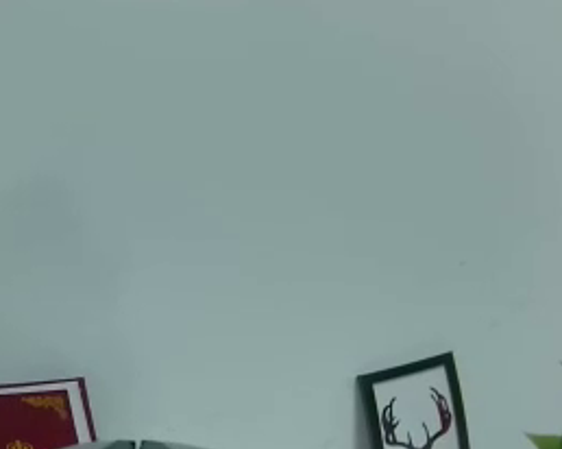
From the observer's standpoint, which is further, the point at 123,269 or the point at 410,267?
the point at 410,267

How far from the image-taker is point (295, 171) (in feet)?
1.58

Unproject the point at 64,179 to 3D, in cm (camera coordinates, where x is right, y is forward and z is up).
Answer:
(-30.5, 41.2, 7.8)

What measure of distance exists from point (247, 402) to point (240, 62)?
0.49 m

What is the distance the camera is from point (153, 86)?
465 mm

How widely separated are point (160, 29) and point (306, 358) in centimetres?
54.4

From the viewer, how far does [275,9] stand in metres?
0.53

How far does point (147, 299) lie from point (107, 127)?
26.4 cm

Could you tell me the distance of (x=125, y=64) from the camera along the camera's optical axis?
1.522 feet

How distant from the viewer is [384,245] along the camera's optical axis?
1.606ft

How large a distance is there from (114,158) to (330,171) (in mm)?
305

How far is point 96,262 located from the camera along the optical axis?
40.1 centimetres

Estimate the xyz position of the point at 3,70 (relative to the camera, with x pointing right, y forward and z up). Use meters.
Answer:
(-0.445, 0.423, 0.301)

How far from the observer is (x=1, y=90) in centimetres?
41.6

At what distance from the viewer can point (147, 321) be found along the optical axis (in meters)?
0.40

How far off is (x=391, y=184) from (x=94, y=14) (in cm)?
54.6

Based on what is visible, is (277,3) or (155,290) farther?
(277,3)

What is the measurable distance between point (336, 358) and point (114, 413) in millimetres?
320

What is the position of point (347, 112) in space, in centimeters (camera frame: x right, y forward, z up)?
(10.2, 51.6, 16.4)

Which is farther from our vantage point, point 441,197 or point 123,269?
point 441,197

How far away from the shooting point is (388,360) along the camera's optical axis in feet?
1.52
